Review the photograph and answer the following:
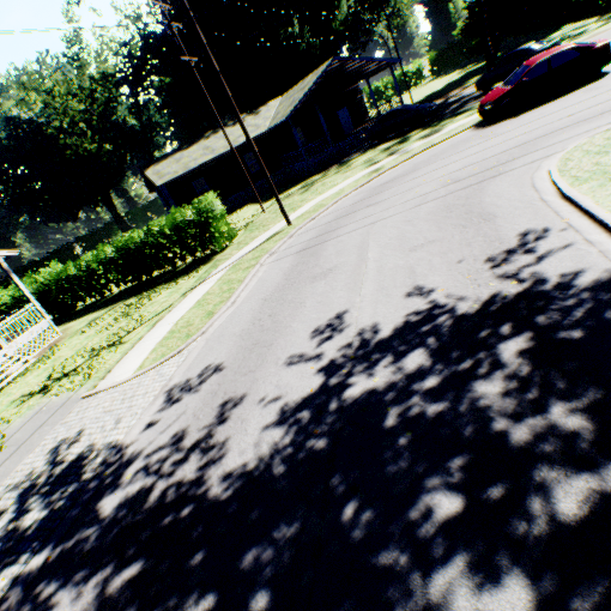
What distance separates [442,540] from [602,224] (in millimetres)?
6130

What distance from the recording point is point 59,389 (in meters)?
11.9

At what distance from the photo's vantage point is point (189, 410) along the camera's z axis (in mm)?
7332

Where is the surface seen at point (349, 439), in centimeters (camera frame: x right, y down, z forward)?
(56, 174, 504)

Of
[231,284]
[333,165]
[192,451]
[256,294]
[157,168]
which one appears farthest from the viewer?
[157,168]

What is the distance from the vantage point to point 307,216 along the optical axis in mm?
17319

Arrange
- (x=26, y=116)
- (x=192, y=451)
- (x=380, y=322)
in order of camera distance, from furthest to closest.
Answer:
(x=26, y=116), (x=380, y=322), (x=192, y=451)

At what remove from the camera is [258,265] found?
13.8 metres

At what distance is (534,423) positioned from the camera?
13.6ft

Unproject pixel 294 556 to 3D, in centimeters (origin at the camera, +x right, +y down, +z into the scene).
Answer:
(-13, 259, 399)

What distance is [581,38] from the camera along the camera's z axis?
28381 millimetres

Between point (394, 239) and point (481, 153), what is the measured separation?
628 centimetres

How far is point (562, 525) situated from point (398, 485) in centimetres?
145

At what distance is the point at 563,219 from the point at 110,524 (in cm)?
917

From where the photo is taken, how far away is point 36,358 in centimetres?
1640

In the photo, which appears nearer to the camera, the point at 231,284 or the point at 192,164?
the point at 231,284

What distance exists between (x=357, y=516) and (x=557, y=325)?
11.8 ft

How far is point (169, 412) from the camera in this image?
24.9 ft

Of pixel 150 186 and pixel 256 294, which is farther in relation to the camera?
pixel 150 186

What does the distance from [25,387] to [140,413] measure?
904cm

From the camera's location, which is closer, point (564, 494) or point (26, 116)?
point (564, 494)

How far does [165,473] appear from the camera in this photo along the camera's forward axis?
5999 mm

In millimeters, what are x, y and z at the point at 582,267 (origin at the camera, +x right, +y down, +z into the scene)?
(4235, -583, 6041)
